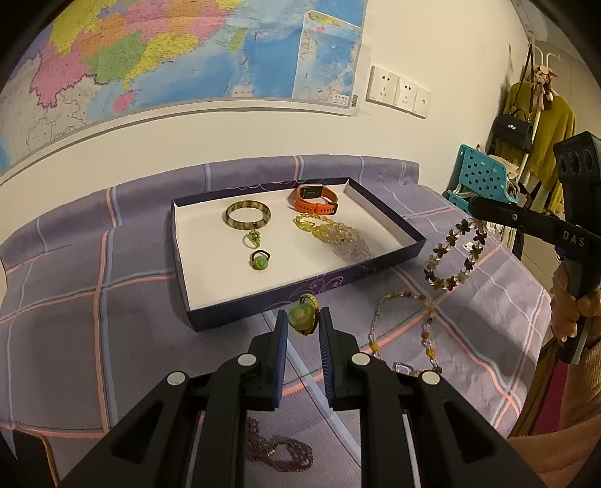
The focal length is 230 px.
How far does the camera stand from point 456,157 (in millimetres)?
708

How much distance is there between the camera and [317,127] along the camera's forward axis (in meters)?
0.40

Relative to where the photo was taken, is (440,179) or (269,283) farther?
(440,179)

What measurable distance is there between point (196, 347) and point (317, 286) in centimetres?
12.3

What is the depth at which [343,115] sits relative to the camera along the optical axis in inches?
15.85

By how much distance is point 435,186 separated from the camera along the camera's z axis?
0.75 meters

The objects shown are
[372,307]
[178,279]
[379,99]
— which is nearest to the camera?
[178,279]

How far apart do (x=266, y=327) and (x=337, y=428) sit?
10.4 cm

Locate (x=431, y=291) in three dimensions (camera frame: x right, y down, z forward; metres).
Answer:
(0.161, 0.040, 0.252)

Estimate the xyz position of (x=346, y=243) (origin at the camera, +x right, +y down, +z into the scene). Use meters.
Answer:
(0.059, -0.020, 0.293)

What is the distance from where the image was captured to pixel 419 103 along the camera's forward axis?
0.46 metres

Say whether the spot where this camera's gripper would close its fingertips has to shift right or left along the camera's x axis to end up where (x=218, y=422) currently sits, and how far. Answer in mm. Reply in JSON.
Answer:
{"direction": "left", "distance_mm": 23}

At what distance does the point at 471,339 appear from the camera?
0.657 feet

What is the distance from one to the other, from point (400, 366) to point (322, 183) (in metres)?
0.30

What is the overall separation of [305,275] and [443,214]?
1.206 feet

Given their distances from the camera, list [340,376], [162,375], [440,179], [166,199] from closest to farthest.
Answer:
[340,376] → [162,375] → [166,199] → [440,179]

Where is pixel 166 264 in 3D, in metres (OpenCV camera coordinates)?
(-0.150, 0.005, 0.226)

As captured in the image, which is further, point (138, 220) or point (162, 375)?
point (138, 220)

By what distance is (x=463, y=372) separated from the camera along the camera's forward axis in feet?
0.56

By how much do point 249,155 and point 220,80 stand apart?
148 mm

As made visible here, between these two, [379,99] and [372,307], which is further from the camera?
[379,99]

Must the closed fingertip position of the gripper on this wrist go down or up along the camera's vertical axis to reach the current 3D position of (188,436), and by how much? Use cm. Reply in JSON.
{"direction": "down", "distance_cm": 2.2}

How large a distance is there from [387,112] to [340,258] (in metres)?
0.42

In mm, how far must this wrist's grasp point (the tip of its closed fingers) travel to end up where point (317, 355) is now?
69

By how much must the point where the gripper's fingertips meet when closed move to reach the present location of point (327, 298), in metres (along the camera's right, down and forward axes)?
(0.027, 0.004, 0.097)

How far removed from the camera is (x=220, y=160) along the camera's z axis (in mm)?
350

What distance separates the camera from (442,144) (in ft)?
2.02
